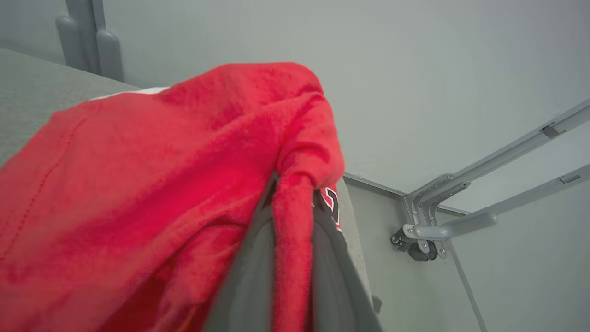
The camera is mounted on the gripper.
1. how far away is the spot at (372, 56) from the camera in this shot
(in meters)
About 0.466m from the camera.
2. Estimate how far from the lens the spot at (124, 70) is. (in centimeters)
The depth is 48.7cm.
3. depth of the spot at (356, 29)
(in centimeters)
The spot at (356, 29) sits about 42.2cm away.
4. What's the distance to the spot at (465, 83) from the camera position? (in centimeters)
Looks like 51.3cm.
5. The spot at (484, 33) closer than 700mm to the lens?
Yes
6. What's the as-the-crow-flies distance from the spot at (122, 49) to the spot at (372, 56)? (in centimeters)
Approximately 51.1cm.
